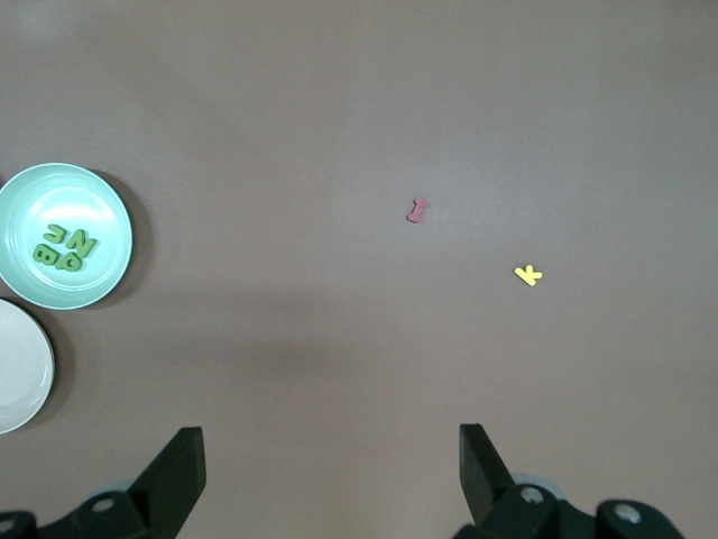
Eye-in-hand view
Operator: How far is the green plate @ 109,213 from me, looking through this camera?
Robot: Approx. 59.9 centimeters
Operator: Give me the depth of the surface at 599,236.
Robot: Approx. 59.6 centimeters
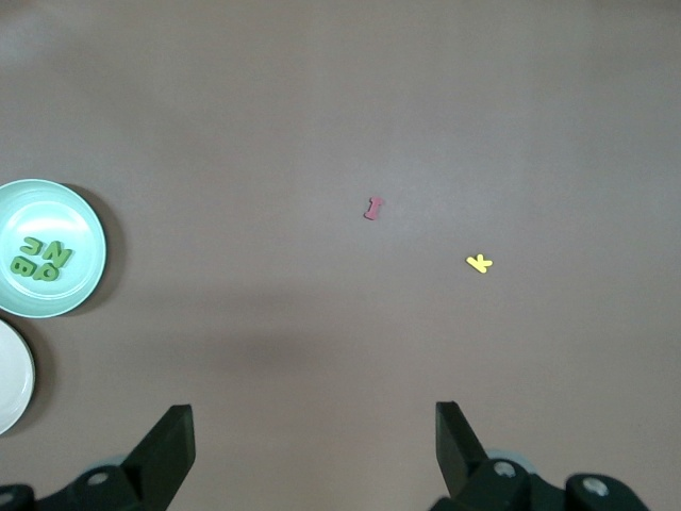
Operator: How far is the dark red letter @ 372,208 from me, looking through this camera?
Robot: Approx. 60.6 centimeters
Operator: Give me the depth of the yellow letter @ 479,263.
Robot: Approx. 60.9 centimeters
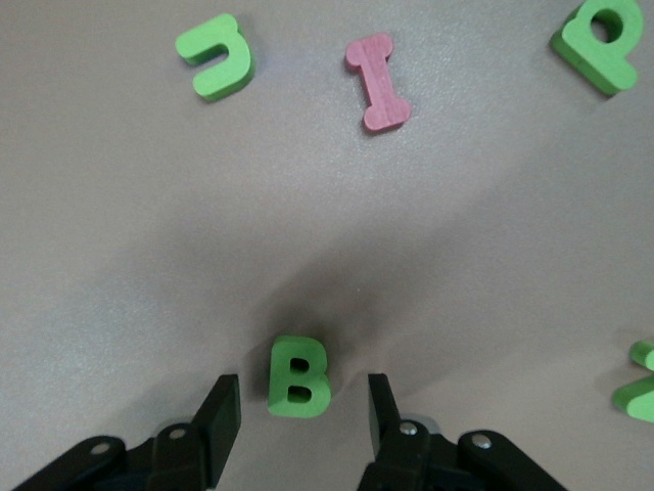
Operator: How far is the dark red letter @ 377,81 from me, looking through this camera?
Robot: Approx. 14.2 centimeters
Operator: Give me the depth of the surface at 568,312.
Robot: Approx. 15.7 centimeters
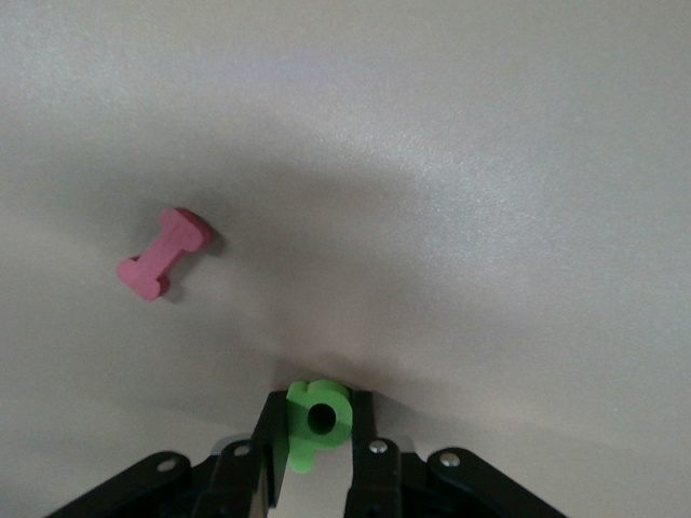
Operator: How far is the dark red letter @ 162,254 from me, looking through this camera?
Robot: Approx. 14.1 centimeters
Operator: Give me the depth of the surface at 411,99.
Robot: Approx. 14.1 centimeters
